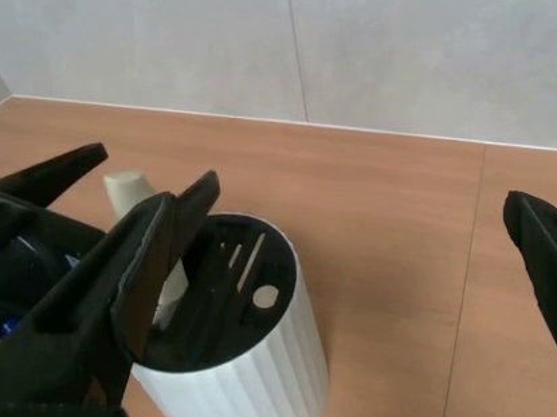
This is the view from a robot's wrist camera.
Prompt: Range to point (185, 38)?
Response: 29.6 inches

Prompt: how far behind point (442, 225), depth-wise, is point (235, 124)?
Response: 9.4 inches

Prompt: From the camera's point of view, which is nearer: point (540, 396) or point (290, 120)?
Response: Point (540, 396)

